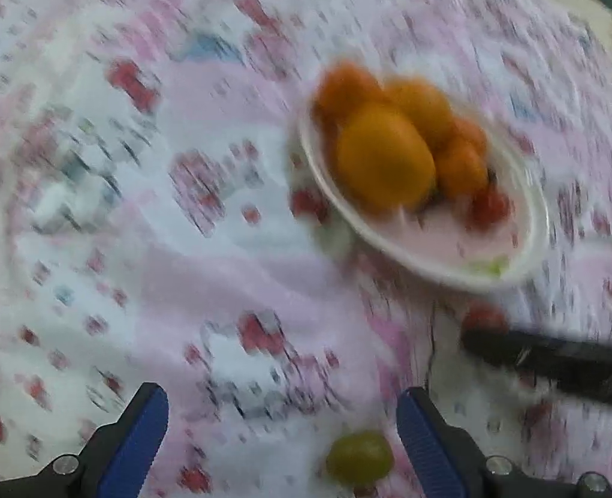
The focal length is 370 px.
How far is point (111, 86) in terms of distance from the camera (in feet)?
0.648

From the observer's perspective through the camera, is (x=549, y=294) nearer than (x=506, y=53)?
Yes

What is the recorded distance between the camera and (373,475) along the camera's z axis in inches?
5.60

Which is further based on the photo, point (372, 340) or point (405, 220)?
point (405, 220)

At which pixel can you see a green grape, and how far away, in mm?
[359,455], 144 mm

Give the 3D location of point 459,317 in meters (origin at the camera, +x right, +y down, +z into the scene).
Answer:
(0.098, 0.041, 0.218)

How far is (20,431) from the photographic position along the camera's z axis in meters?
0.113

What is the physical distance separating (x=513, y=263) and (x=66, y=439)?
275 mm

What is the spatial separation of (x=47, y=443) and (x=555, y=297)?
0.332m

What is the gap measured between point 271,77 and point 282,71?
0.014m

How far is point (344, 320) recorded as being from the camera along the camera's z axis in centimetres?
19.6

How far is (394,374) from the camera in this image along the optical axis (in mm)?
189

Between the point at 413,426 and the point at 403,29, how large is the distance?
38.0 centimetres

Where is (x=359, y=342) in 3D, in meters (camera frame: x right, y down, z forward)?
(0.029, 0.049, 0.191)

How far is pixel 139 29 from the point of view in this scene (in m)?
0.234

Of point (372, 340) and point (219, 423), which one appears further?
point (372, 340)

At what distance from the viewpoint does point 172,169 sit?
19.9 centimetres

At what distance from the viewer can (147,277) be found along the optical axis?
165 millimetres
